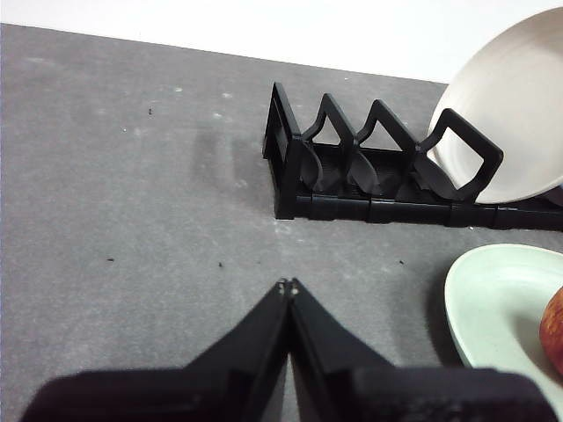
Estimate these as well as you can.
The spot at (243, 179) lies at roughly 15.0 in from the camera.
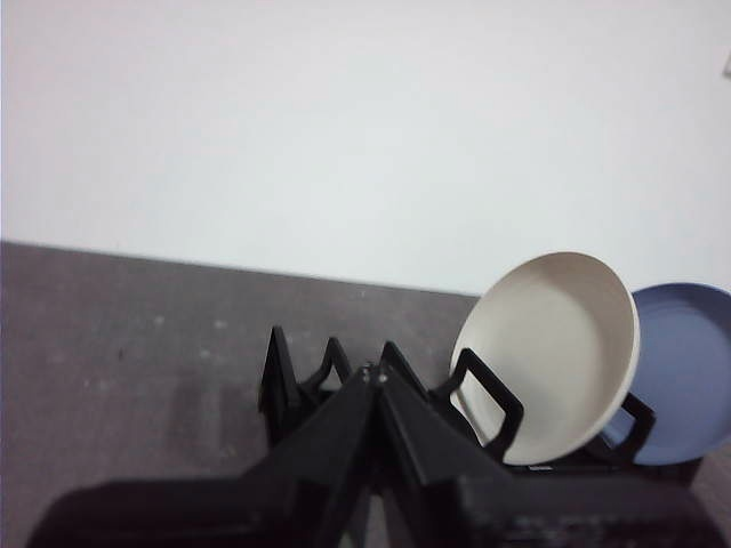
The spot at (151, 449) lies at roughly 15.2 in from the camera.
